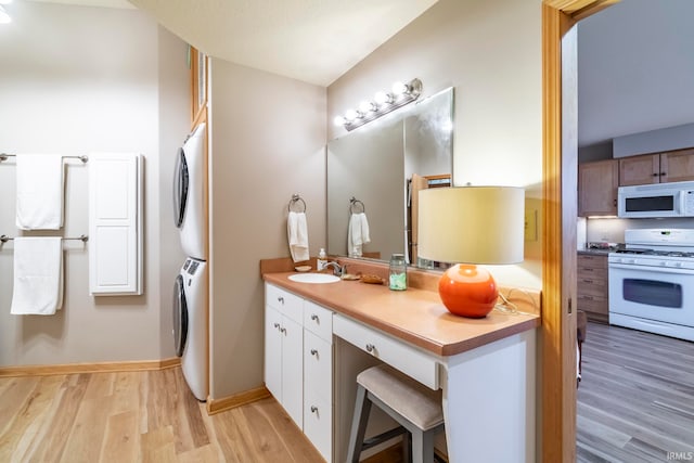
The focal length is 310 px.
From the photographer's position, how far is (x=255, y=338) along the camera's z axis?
218cm

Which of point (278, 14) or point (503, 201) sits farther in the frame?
point (278, 14)

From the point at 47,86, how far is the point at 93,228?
1.22 m

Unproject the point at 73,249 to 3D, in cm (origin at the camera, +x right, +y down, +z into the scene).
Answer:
(-228, 15, 258)

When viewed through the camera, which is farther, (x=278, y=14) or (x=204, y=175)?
(x=204, y=175)

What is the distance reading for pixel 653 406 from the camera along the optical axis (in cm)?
210

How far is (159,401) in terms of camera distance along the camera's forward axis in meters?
2.15

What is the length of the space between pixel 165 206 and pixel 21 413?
1.64 m

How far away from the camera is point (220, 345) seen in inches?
81.1

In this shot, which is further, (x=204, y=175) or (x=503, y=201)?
(x=204, y=175)

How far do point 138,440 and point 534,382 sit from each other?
80.8 inches

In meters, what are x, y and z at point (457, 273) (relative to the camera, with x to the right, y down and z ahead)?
(0.42, 0.16, 1.19)

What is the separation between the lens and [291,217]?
224cm

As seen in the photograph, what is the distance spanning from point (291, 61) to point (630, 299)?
456 centimetres

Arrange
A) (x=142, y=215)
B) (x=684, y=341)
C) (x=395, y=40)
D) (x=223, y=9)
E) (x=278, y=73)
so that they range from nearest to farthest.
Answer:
(x=223, y=9), (x=395, y=40), (x=278, y=73), (x=142, y=215), (x=684, y=341)

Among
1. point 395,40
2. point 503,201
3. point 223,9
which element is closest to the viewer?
point 503,201

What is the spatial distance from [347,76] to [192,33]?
1.00 m

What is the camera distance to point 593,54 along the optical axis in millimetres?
2316

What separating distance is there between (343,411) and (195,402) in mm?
1286

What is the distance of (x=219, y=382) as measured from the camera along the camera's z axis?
6.72ft

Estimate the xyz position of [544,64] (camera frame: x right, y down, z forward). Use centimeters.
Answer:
(74, -62, 116)

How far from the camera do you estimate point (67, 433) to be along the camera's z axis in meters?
1.81

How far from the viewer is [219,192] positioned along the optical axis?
2031 millimetres
